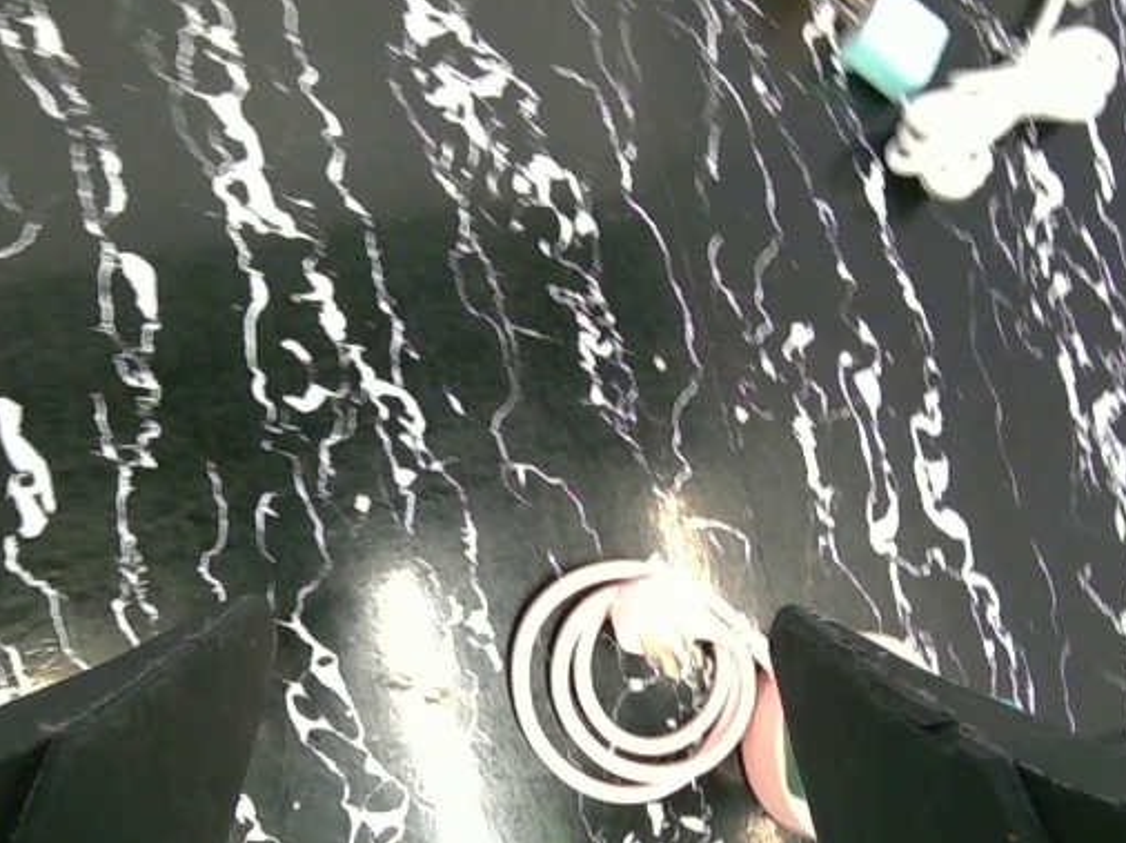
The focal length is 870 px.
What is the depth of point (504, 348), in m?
0.385
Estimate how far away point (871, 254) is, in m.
0.458
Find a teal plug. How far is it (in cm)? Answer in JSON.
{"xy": [895, 47], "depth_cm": 44.1}
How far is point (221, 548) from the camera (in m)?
0.340
